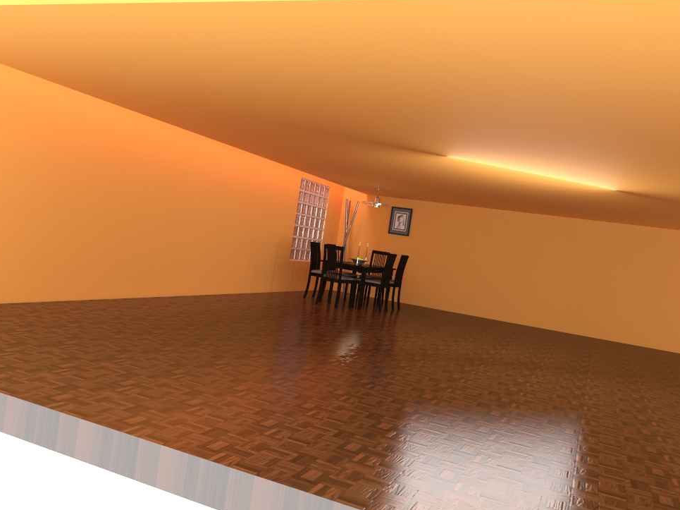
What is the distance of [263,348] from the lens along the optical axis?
4.68 m

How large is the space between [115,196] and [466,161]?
3.25 metres

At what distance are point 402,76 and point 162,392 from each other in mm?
1961

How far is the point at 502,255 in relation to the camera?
32.0ft

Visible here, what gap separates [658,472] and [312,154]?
4.41m

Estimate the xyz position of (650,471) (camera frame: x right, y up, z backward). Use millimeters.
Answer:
(1493, -1039, -3004)

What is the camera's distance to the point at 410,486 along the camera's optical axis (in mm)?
2367

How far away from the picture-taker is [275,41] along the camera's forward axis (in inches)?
109

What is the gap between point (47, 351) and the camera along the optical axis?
11.8ft

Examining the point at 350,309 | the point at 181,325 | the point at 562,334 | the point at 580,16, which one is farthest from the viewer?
the point at 562,334

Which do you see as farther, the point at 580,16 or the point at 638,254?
the point at 638,254

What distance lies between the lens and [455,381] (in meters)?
4.46

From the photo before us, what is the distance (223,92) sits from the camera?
4021 millimetres

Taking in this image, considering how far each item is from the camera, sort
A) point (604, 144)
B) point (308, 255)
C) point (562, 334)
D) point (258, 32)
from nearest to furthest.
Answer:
1. point (258, 32)
2. point (604, 144)
3. point (562, 334)
4. point (308, 255)

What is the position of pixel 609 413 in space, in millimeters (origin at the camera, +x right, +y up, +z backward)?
(1797, -1056, -4163)

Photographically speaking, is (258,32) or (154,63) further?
(154,63)

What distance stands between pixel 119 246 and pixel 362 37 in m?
4.20

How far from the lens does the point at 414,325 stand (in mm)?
7474

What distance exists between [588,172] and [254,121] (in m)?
2.72

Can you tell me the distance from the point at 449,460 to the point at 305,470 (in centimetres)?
71

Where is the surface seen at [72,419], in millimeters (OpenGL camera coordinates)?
(-1109, -680, -2592)

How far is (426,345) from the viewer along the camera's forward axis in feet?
19.8

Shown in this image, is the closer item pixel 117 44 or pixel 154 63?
pixel 117 44
